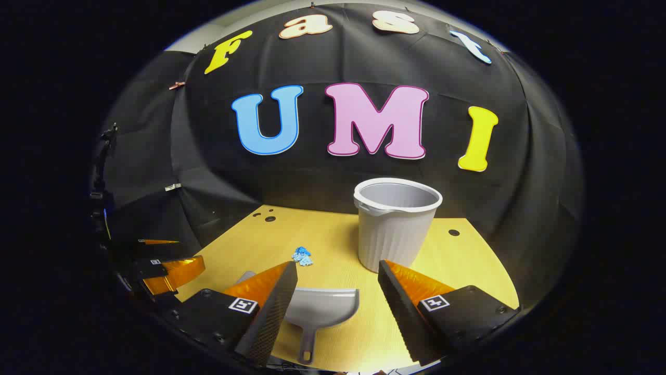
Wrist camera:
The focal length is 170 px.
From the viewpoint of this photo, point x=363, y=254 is 456 millimeters away.
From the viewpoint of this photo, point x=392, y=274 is 113 millimeters away.
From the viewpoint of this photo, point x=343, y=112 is 548 millimeters away.
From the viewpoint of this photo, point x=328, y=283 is 414 millimeters away.
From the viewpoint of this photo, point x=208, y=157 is 776 millimeters away.
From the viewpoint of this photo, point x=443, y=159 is 545 millimeters away.
